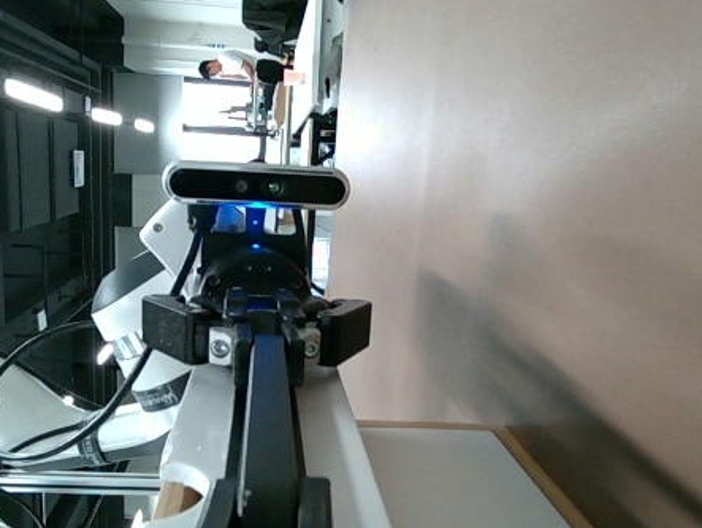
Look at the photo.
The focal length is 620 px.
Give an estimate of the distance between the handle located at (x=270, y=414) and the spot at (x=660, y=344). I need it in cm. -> about 17.7 cm
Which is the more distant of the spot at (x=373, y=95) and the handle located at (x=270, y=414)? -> the spot at (x=373, y=95)
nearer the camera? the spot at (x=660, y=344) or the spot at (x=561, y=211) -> the spot at (x=660, y=344)
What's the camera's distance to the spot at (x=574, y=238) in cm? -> about 34.0 cm
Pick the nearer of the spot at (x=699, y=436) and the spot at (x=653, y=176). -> the spot at (x=699, y=436)
